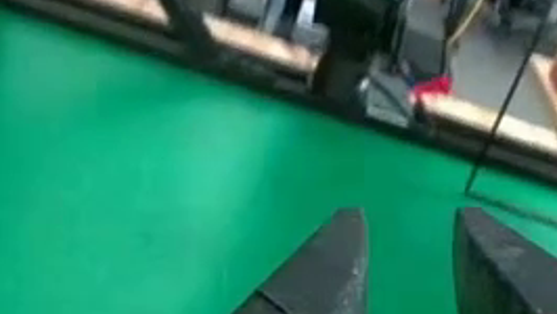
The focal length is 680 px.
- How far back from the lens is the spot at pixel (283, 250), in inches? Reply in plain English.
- The spot at pixel (283, 250) appears at a camera distance of 18.9 inches.
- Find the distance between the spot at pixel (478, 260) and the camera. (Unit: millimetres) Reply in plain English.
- The spot at pixel (478, 260) appears at a camera distance of 88 millimetres.
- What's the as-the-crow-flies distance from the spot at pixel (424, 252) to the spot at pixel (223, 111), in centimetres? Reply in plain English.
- The vector from the spot at pixel (424, 252) to the spot at pixel (223, 111) has a length of 23.3 centimetres.
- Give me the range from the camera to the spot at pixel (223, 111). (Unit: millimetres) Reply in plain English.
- The distance from the camera to the spot at pixel (223, 111) is 643 millimetres.
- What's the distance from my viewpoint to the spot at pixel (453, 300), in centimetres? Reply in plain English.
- From where the picture was taken, the spot at pixel (453, 300) is about 48.0 centimetres away.
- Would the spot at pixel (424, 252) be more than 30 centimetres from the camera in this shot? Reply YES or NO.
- YES.
